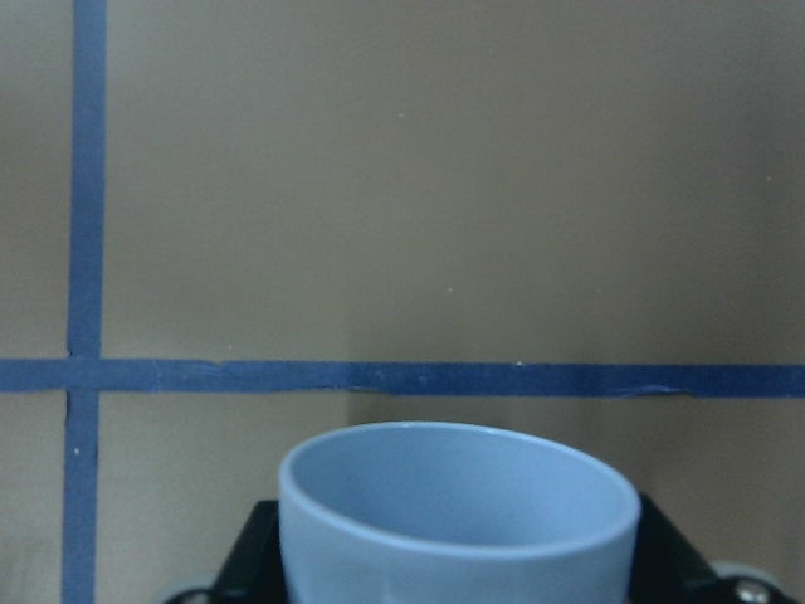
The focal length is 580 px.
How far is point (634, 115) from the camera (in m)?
0.18
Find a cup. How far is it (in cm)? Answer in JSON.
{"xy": [404, 512], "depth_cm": 15.8}
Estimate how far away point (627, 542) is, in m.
0.13
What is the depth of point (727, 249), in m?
0.18
